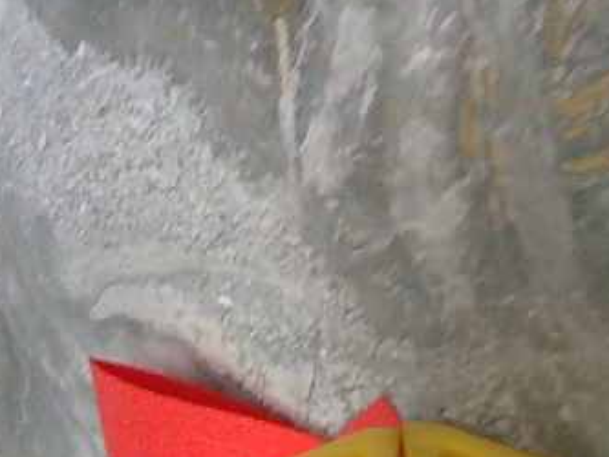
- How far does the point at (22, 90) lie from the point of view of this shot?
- 6.5 in
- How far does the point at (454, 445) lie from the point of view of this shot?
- 3.3 in
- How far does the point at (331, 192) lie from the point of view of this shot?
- 3.9 in
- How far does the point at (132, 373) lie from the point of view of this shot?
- 5.4 in
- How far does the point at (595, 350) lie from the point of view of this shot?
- 2.9 in
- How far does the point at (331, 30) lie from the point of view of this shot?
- 3.6 in
